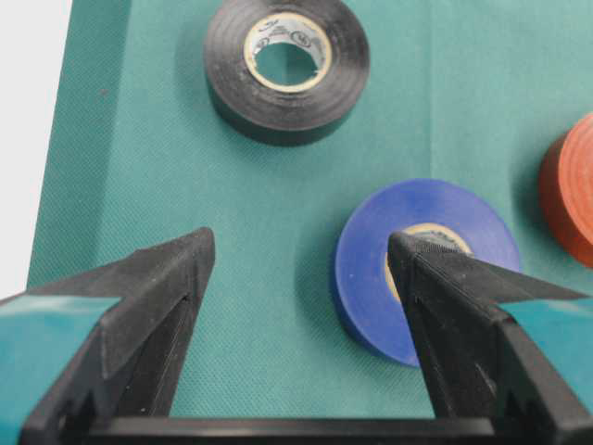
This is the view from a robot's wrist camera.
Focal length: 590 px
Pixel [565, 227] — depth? 0.246 meters
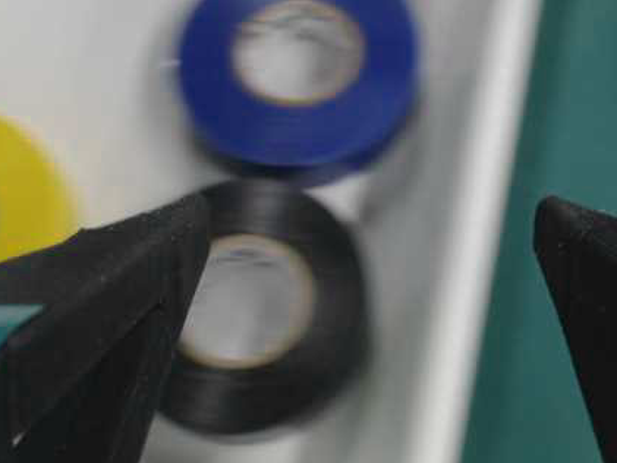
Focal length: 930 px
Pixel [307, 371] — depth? 0.236 meters
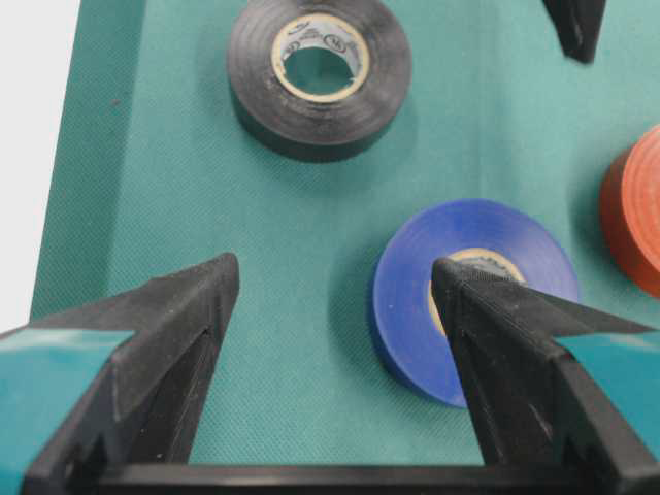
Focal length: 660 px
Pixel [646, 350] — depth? 0.094 meters
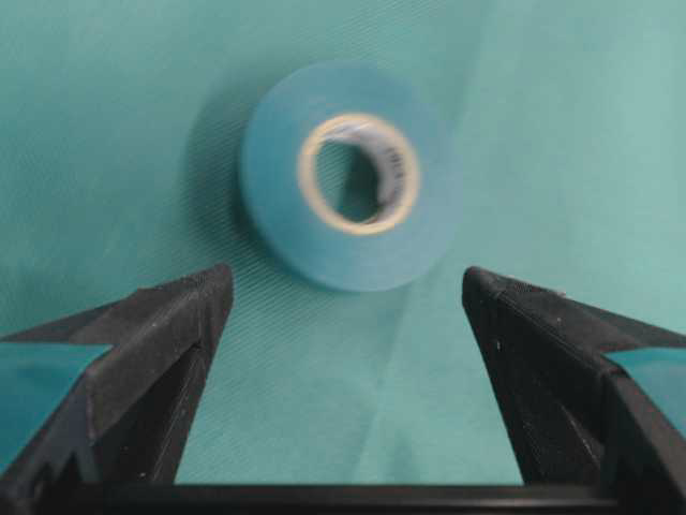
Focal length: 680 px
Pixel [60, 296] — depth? 0.184 meters
